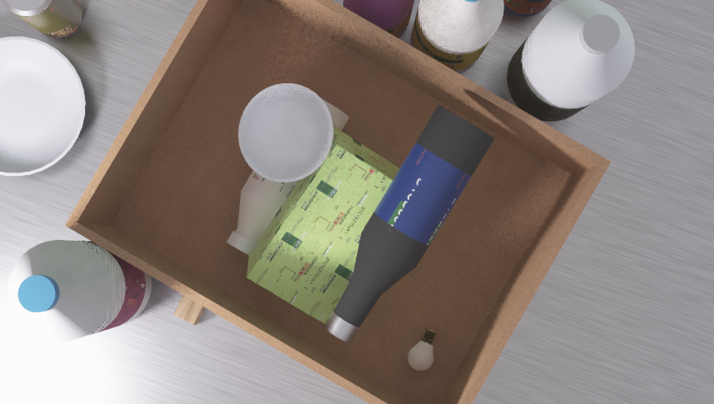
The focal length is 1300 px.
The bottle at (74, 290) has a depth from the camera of 1.08 metres.
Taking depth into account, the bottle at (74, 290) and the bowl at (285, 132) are 0.28 metres apart.
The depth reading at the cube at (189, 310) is 1.33 metres.
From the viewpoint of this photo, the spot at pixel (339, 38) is 1.33 metres away.
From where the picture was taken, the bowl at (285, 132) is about 1.26 metres away.
